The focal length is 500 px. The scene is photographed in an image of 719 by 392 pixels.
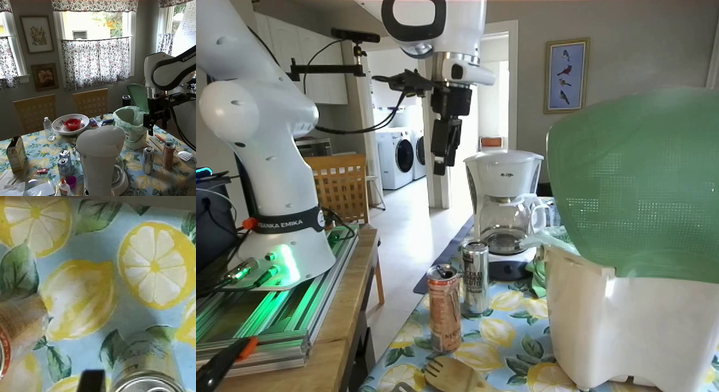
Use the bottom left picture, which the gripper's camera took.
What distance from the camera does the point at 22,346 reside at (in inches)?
14.26

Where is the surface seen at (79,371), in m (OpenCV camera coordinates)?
(-0.017, 0.074, 0.478)

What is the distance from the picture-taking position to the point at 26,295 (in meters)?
0.444

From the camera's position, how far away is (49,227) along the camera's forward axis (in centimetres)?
46.4

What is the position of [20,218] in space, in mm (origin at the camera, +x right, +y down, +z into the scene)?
(-69, -68, 465)

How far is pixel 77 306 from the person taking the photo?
0.471 meters

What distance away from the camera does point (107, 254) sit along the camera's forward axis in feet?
1.518

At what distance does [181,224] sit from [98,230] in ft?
0.253

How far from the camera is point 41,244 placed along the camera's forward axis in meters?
0.466

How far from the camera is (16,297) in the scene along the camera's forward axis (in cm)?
42.1

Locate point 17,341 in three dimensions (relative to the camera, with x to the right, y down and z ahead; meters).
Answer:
(-0.054, 0.033, 0.347)

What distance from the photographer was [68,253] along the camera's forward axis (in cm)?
46.5

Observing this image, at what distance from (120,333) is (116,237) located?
0.298 ft

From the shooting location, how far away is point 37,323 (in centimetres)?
41.9
